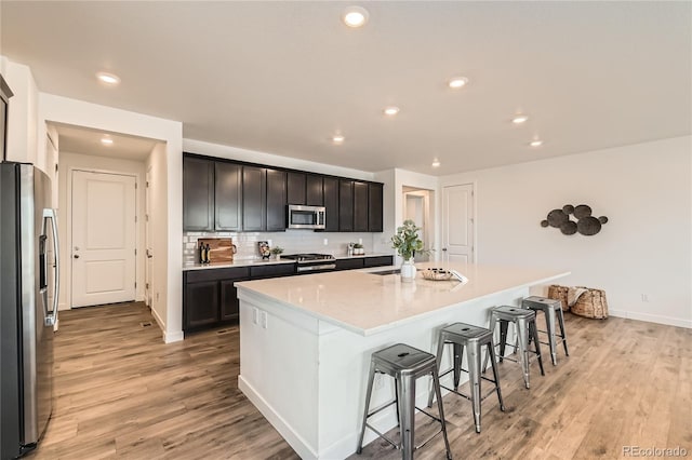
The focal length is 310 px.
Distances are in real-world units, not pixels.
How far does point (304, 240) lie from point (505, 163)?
3872 mm

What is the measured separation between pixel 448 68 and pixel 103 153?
5.33 metres

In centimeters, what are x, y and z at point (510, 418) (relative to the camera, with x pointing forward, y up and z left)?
(216, -130, -114)

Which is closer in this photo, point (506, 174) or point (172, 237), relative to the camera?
point (172, 237)

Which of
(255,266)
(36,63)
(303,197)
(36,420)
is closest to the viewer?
(36,420)

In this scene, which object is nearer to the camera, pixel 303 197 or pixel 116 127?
pixel 116 127

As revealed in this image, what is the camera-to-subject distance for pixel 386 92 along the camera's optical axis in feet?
9.01

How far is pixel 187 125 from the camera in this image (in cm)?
369

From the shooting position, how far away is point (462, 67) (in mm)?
2320

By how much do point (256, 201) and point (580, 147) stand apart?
15.8 ft

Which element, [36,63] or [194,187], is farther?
[194,187]

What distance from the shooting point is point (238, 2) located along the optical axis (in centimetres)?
168

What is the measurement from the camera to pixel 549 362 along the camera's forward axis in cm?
307

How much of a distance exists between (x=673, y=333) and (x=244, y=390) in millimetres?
5084

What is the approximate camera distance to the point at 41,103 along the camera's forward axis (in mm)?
2797

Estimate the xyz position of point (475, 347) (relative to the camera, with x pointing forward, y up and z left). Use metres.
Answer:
(2.08, -0.78, -0.86)

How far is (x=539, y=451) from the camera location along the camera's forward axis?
6.01ft

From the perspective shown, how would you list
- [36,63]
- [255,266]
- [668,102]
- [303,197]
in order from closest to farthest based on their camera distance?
1. [36,63]
2. [668,102]
3. [255,266]
4. [303,197]

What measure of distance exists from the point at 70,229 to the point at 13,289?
13.5ft

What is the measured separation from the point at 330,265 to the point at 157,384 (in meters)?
2.85

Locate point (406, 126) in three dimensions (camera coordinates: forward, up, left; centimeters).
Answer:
(364, 120, -70)

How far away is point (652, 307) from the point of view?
4.36m

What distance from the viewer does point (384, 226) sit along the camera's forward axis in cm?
631
